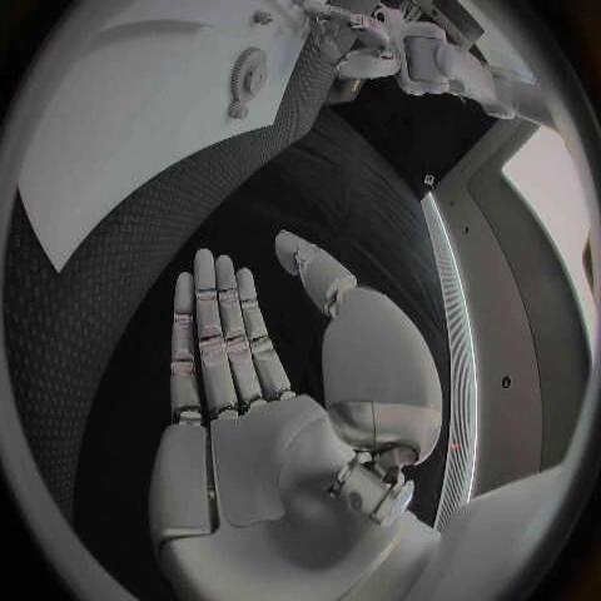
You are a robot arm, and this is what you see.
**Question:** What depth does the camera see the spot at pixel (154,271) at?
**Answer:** It's roughly 7.3 in from the lens.

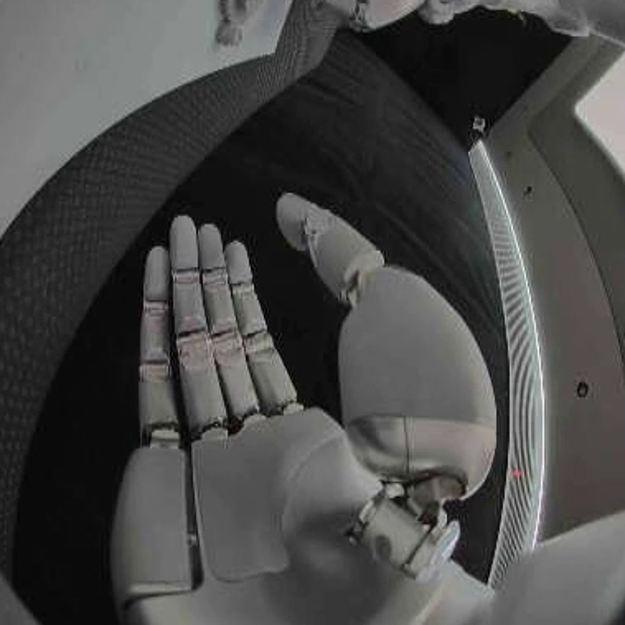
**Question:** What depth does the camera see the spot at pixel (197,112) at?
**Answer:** It's roughly 7.4 in from the lens.

